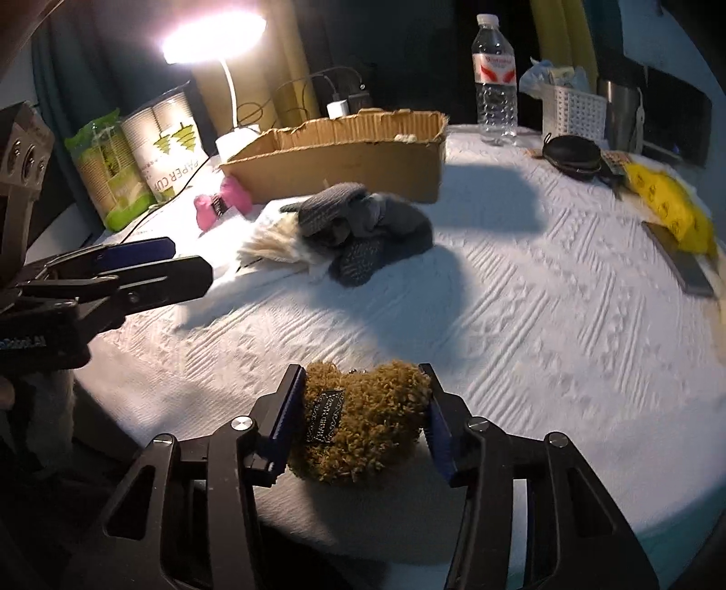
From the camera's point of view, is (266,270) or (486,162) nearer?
(266,270)

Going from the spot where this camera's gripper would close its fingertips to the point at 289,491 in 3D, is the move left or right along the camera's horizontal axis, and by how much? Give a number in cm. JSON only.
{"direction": "left", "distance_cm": 3.4}

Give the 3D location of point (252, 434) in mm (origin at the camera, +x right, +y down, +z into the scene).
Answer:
(-32, 40, 70)

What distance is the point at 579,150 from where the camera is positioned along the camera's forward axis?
0.761ft

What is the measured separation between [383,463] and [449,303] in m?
0.109

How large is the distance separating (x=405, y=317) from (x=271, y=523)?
136 mm

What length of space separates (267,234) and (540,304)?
202mm

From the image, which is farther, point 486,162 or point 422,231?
point 486,162

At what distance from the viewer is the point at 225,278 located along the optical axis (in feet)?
0.658

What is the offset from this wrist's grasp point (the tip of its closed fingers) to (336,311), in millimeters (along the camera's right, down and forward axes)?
(-16, -27, 50)

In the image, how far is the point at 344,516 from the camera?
0.310 feet

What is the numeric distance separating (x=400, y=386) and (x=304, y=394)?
39 millimetres

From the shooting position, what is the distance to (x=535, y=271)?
0.553 ft

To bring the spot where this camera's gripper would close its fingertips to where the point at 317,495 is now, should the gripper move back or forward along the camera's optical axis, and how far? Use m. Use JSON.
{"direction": "back", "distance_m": 0.027}

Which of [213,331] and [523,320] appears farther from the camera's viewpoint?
[213,331]

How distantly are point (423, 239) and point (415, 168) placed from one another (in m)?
0.074

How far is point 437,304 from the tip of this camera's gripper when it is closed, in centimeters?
6.8

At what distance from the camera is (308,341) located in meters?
0.165

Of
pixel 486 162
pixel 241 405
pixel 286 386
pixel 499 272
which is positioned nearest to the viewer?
pixel 286 386

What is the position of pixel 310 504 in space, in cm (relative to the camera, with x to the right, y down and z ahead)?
(-2.3, 9.5, 10.0)

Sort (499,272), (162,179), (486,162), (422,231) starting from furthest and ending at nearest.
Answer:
(162,179) → (486,162) → (422,231) → (499,272)

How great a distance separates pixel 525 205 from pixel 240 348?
0.902 feet

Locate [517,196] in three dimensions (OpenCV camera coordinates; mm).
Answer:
(161, -102, 239)

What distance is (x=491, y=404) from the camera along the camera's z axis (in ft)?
0.386

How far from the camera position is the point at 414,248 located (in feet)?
0.669

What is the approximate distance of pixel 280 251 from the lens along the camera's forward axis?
0.201 meters

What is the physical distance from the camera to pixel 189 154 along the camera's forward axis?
42.3 centimetres
